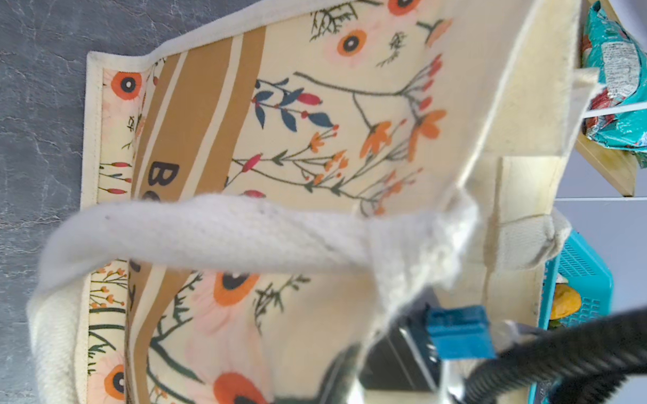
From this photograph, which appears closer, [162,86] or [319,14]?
[319,14]

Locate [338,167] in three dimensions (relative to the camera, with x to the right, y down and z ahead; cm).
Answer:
(0.4, -1.1, 12.5)

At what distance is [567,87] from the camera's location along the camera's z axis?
10.4cm

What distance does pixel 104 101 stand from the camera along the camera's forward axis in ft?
0.926

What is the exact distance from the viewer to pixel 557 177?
0.170 metres

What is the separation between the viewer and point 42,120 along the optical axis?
0.839ft

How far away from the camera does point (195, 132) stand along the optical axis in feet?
0.626

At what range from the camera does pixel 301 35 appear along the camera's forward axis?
0.499 ft

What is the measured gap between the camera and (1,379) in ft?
0.766

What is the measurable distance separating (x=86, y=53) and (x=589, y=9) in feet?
1.795

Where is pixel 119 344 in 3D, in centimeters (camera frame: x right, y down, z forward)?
(-16.7, 10.9, 27.1)

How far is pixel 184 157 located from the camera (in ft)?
0.633

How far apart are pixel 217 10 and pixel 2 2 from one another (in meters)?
0.172

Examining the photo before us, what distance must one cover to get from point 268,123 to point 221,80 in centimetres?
4.8

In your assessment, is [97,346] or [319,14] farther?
[97,346]

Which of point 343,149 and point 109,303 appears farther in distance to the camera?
point 109,303

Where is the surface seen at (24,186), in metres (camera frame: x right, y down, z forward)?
(-0.226, -0.011, 0.247)

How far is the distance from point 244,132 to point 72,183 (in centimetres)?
19.3

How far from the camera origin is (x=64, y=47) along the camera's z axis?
26.7cm

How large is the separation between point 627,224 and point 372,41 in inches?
31.88

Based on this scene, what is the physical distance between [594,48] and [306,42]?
436 mm
